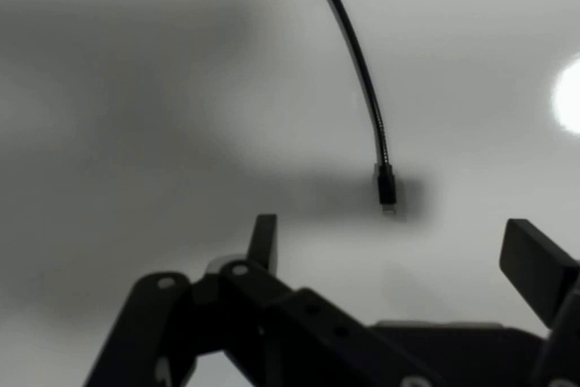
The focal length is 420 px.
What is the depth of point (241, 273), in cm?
11.3
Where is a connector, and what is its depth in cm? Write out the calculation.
Position in the image: (385, 177)
Edge pixels: (385, 164), (388, 212)
Apparent size = √((388 − 385)² + (212 − 164)²) = 48 px
True size ≈ 2.5 cm
Depth = focal length × true size / apparent size = 420 × 2.5 / 48 = 21.9 cm
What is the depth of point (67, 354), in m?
0.261
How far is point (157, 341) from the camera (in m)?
0.087
